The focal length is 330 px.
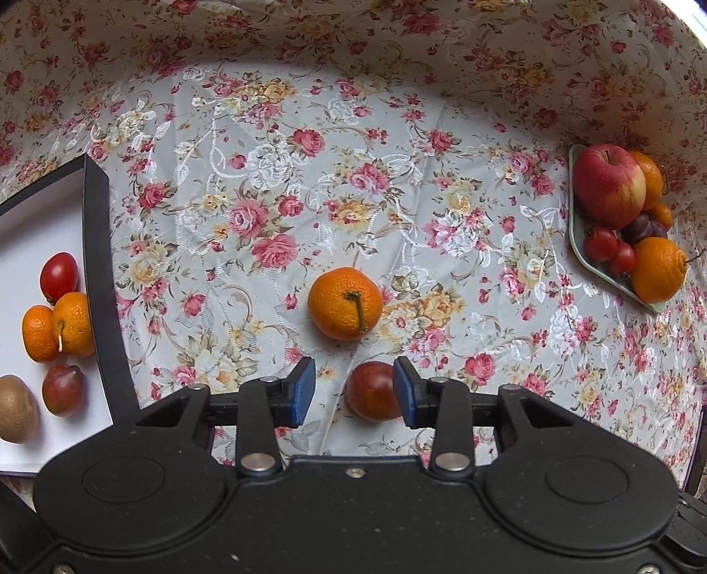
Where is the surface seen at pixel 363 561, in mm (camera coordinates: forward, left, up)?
(37, -1, -41)

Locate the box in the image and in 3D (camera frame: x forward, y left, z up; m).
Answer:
(95, 265), at (0.162, 0.167, 0.014)

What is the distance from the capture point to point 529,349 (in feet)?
0.746

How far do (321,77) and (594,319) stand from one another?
0.328 meters

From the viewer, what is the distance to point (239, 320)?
0.657 feet

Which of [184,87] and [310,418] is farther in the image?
[184,87]

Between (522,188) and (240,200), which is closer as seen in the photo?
(240,200)

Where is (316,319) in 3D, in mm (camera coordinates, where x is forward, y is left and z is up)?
(188, 23, -19)

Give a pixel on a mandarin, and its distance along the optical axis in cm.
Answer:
(346, 303), 18.1 cm

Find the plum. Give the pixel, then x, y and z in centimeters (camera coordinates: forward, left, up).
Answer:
(370, 391), at (17.5, -0.7, -5.7)

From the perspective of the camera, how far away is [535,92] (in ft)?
0.786

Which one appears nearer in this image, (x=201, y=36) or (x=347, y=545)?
(x=347, y=545)

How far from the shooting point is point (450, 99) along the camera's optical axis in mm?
264

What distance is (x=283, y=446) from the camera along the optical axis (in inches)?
7.43

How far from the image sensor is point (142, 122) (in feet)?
0.704

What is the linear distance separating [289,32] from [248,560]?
0.343m

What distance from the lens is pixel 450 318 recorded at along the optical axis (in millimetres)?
222

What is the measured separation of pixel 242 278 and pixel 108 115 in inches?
8.80

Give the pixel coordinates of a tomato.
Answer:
(58,275)

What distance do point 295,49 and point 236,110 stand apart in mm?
89

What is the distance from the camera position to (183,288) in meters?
0.198
